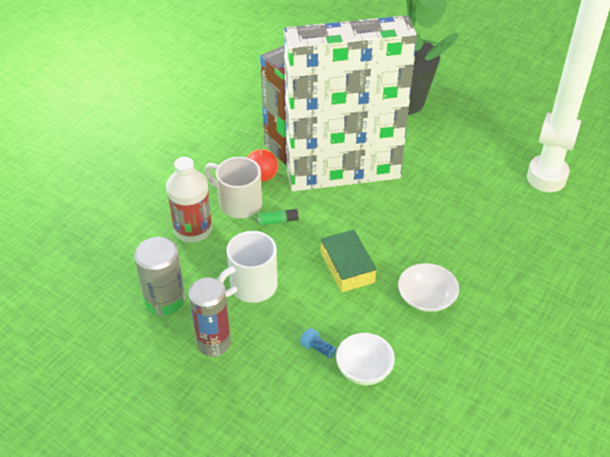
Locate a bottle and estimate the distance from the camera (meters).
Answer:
(189, 202), 1.411 meters

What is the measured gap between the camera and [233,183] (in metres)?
1.556

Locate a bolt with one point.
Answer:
[316,343]

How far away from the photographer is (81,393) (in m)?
1.277

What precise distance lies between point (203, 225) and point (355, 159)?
0.971 feet

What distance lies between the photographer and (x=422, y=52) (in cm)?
166.6

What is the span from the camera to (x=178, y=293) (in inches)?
53.28

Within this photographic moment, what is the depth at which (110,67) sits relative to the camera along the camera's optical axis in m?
1.823

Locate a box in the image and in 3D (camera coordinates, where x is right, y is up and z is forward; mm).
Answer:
[347,100], at (71, 214, 1433)

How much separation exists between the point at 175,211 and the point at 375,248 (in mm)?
343

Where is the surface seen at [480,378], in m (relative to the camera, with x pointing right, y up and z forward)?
(0.265, -0.226, 1.294)

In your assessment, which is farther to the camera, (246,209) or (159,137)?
(159,137)

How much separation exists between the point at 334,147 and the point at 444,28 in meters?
0.578

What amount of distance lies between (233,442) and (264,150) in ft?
1.840

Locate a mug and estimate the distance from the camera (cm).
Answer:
(237,175), 154.6 cm

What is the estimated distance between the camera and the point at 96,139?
1.665 meters

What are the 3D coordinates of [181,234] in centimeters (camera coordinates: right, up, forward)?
(-21.1, -1.1, 147.3)

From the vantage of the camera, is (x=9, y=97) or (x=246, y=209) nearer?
(x=246, y=209)

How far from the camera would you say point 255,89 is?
69.75 inches

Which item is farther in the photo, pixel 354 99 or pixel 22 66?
pixel 22 66

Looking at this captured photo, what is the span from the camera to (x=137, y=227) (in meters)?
1.507
